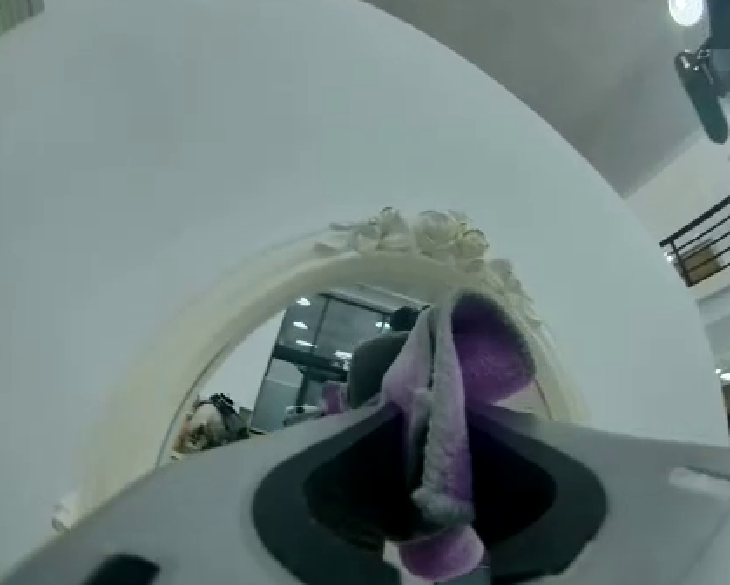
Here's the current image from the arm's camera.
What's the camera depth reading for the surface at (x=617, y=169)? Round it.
Around 276 centimetres.
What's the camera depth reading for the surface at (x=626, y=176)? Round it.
About 272 centimetres.
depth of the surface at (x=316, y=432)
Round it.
Maybe 8 centimetres.
